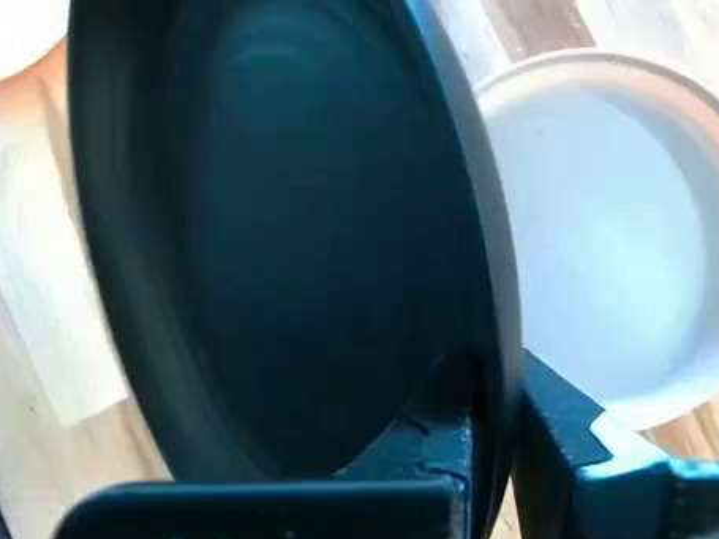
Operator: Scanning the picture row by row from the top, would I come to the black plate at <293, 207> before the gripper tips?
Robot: Yes.
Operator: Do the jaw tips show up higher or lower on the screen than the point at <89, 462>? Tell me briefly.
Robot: In the image, the jaw tips appear higher than the point at <89, 462>.
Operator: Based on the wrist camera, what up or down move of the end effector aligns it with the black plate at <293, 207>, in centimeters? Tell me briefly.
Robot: Move 2.8 centimetres up.
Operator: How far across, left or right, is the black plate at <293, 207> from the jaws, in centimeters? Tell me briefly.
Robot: 4.8 centimetres to the left, approximately.
